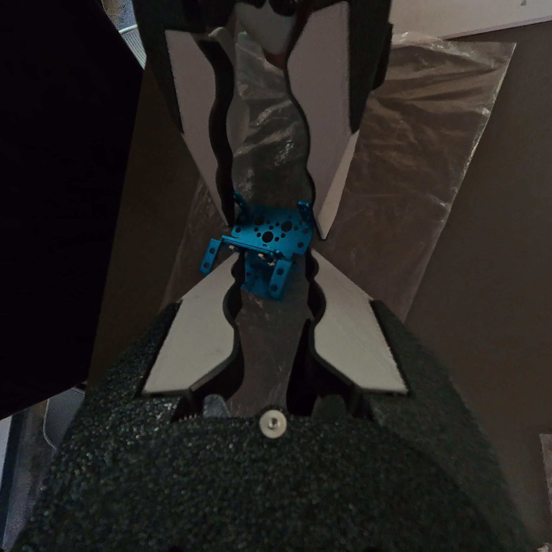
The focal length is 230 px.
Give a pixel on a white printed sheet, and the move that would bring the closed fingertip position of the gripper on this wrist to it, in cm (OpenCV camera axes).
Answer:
(463, 12), offset (11.5, -14.6, -1.0)

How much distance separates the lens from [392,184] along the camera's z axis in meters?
0.15

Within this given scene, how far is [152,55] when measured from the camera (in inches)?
4.28

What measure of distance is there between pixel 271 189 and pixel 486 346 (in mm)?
170

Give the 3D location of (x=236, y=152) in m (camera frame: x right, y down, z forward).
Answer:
(-0.031, -0.096, 0.179)

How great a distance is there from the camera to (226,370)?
0.226 feet

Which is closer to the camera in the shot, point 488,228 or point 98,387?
point 98,387

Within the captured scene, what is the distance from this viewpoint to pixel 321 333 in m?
0.08

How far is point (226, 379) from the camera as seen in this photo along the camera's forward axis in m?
0.07

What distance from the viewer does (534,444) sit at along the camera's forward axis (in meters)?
0.13

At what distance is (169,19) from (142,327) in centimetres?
19.7

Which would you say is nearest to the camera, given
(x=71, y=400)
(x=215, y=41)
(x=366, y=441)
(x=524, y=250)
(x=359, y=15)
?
(x=366, y=441)

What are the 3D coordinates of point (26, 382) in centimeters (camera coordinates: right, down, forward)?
(-21.7, 9.2, 20.1)

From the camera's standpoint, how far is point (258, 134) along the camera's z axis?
175 mm

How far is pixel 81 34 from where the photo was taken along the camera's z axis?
0.18 m

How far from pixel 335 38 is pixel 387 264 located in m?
0.12

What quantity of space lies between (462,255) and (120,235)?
0.861ft

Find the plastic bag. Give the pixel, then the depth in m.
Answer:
(418, 149), 0.148 m
